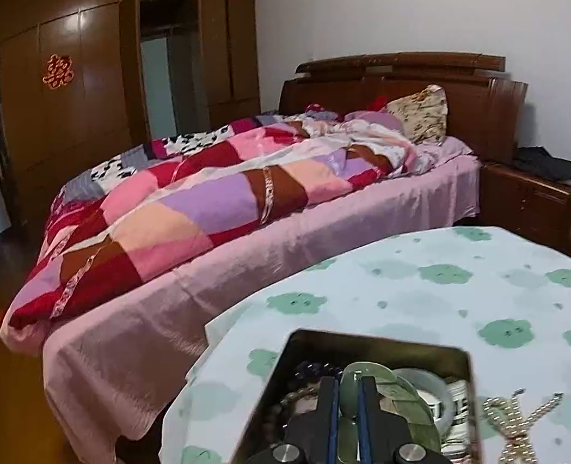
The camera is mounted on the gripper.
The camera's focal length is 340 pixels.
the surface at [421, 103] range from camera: 1.67 m
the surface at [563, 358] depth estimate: 0.23 m
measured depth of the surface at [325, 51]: 2.58 m
